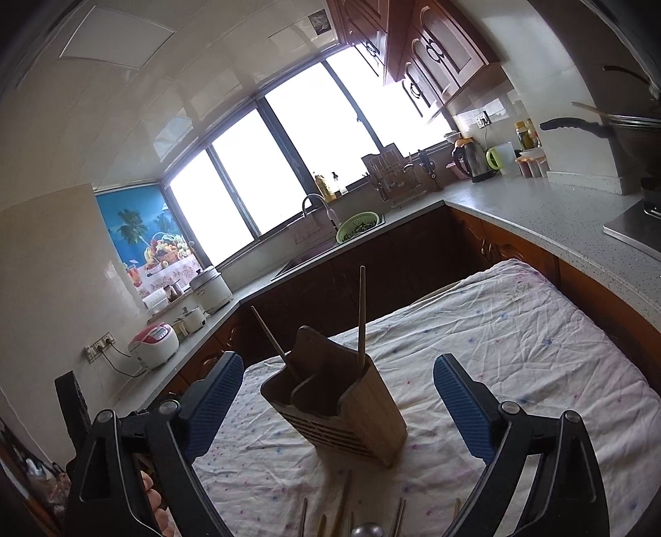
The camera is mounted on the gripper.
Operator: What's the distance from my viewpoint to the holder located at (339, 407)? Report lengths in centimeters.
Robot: approximately 21.4 centimetres
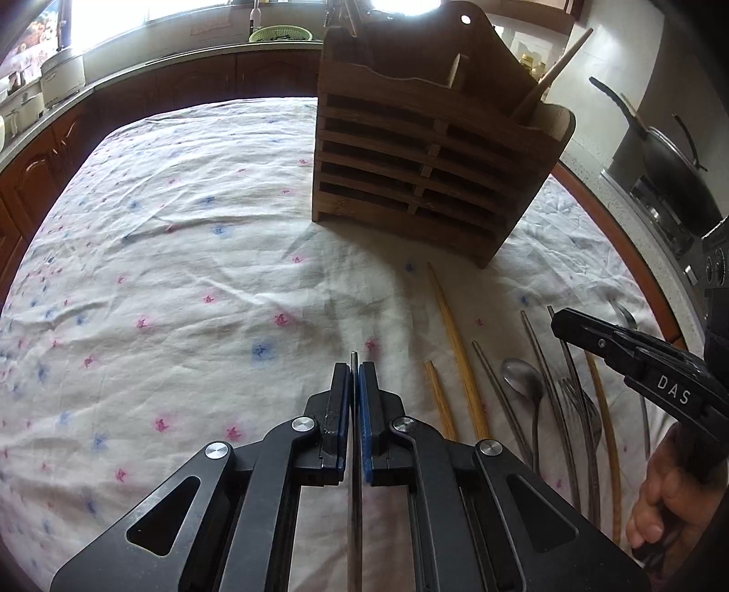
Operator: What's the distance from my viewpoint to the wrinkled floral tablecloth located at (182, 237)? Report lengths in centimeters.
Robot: approximately 17.2 centimetres
